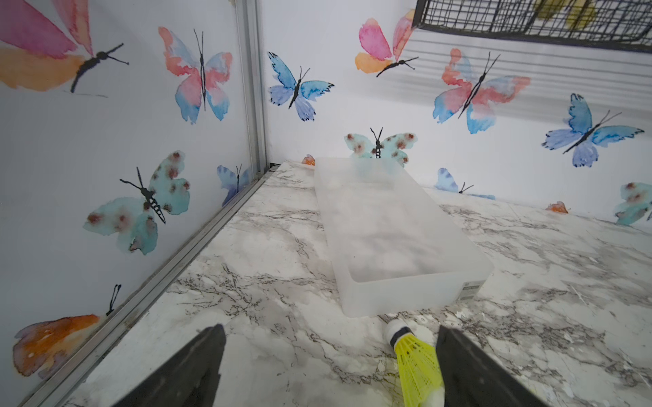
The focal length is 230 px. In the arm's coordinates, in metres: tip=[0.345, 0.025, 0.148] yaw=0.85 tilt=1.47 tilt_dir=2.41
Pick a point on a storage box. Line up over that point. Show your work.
Storage box: pixel (406, 260)
Going straight down, the gripper lands: below the image
Offset right in the image: about 0.123 m
Offset up in the image: about 0.183 m
Image right, in the arm's axes = (cos(yaw), sin(yaw)) = (cos(0.85), sin(0.85)) = (0.660, 0.751)
Image up, in the arm's axes = (-sin(yaw), cos(yaw)) = (-0.751, 0.660)
Move = offset right * image right + offset up * image up = 0.123 * (0.660, 0.751) + 0.183 * (-0.751, 0.660) = (-0.056, 0.213) m
Target = tip + move = (0.345, 0.025) + (-0.056, 0.213) = (0.289, 0.238) m
Length of the move = sqrt((-0.056)^2 + 0.213^2) = 0.220 m
Already lined up (within 0.02 m)? 0.220 >= 0.02, so no
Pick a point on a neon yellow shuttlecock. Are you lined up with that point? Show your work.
Neon yellow shuttlecock: pixel (419, 372)
Going straight down, the gripper lands: below the image
Offset right in the image: about 0.085 m
Offset up in the image: about 0.036 m
Image right, in the arm's axes = (cos(yaw), sin(yaw)) = (cos(0.85), sin(0.85)) = (0.660, 0.751)
Image up, in the arm's axes = (-sin(yaw), cos(yaw)) = (-0.751, 0.660)
Move = offset right * image right + offset up * image up = 0.085 * (0.660, 0.751) + 0.036 * (-0.751, 0.660) = (0.029, 0.088) m
Target = tip + move = (0.345, 0.025) + (0.029, 0.088) = (0.374, 0.113) m
Length of the move = sqrt(0.029^2 + 0.088^2) = 0.093 m
Lined up (within 0.02 m)? 0.093 >= 0.02, so no
